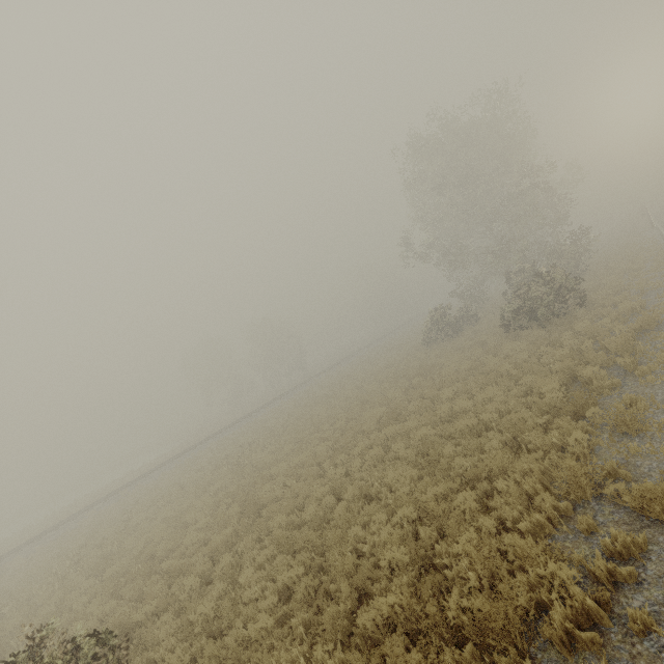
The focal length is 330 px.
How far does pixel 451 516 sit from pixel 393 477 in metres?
2.93

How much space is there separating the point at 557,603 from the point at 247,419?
34.0 meters

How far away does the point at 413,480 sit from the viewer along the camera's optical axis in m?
9.21

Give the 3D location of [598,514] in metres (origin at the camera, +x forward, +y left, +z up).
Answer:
(5.58, -4.47, -3.06)

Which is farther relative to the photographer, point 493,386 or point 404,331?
point 404,331

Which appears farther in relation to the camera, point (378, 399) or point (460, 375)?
point (378, 399)

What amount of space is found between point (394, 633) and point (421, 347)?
2587cm

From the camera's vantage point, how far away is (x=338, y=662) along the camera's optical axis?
5125 mm

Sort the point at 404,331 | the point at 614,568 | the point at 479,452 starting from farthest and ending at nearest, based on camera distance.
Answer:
1. the point at 404,331
2. the point at 479,452
3. the point at 614,568

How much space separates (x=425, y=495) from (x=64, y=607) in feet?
44.0

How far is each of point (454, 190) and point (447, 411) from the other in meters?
20.3

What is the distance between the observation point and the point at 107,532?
1775 cm

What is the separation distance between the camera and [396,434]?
12758mm

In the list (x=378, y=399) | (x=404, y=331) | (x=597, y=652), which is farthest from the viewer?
(x=404, y=331)

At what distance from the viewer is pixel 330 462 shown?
1284cm

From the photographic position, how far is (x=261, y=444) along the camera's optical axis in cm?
2191

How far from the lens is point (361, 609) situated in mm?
5867

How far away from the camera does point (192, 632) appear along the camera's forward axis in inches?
287

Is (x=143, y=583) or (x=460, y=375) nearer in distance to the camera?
(x=143, y=583)

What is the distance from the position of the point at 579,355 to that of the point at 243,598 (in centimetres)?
1242

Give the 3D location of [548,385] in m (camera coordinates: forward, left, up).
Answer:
(9.97, -6.50, -1.60)

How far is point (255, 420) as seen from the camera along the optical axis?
32.0 meters
